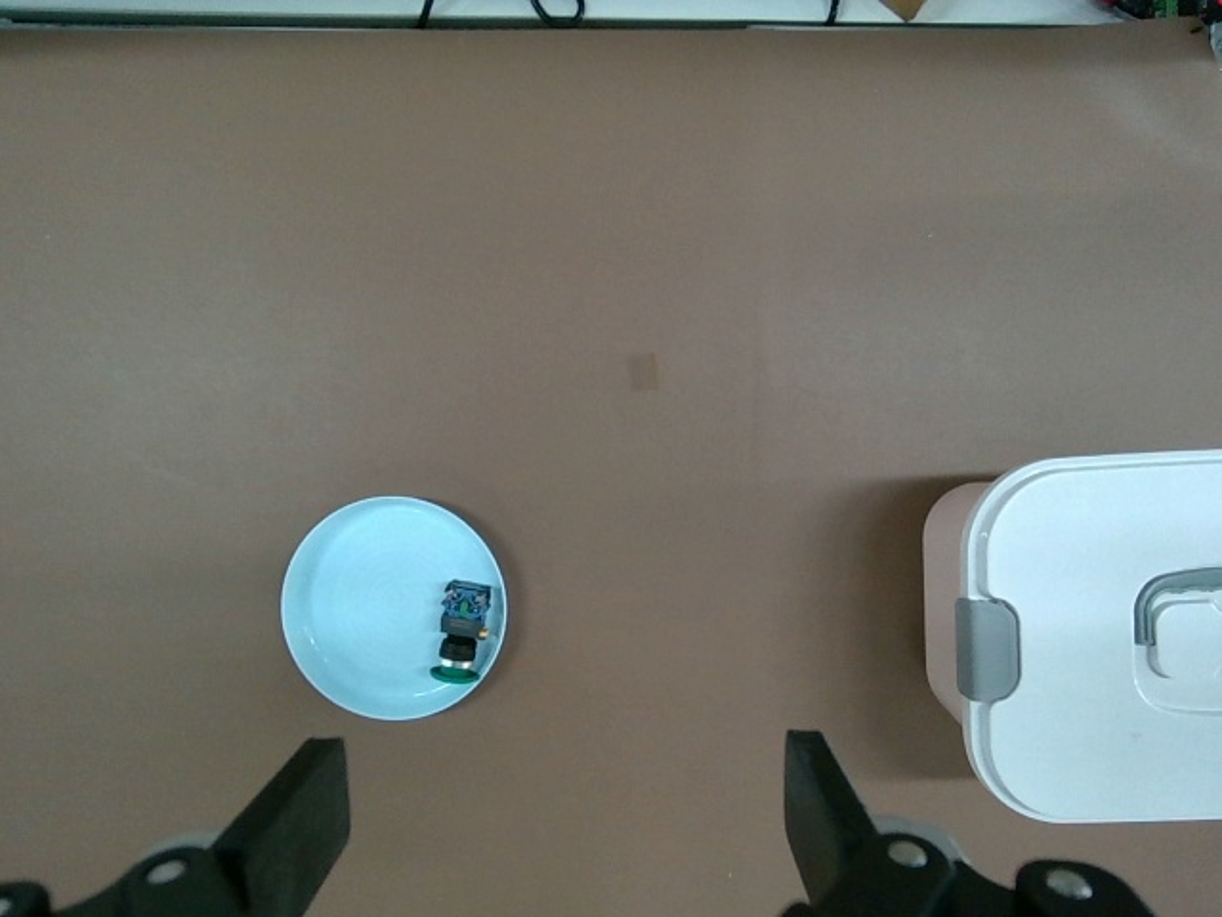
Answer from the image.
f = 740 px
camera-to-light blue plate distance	24.3 inches
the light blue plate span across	7.3 inches
